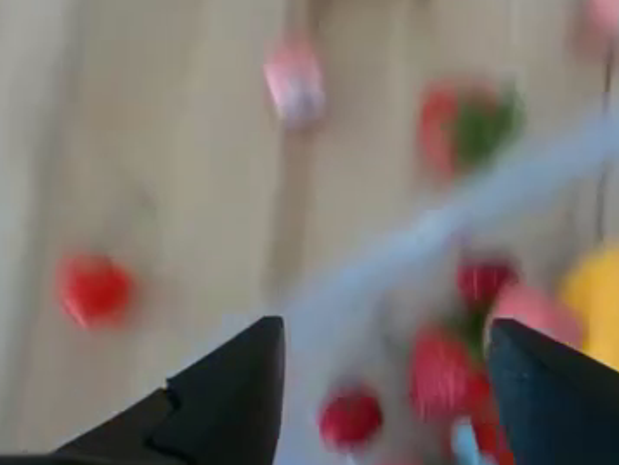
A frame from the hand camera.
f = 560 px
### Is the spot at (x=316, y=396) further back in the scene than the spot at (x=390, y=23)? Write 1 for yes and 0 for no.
0

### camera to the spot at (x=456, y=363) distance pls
19.1cm

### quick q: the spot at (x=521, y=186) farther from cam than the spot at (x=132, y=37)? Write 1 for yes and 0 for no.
0

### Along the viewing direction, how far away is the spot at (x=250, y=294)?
25.5cm

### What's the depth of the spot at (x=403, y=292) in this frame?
22.8cm

